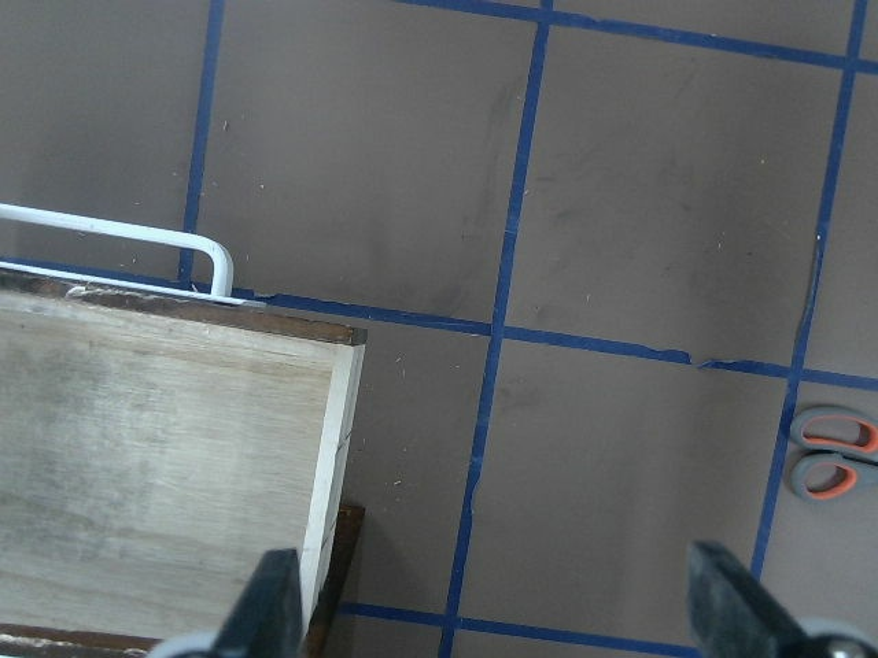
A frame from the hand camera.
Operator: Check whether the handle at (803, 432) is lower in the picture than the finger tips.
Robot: nope
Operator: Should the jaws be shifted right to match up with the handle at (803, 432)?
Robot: yep
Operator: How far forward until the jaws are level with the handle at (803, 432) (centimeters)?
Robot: 34.2 centimeters
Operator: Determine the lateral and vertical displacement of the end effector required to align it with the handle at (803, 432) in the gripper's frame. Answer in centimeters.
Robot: 27.1 centimeters right, 5.8 centimeters down
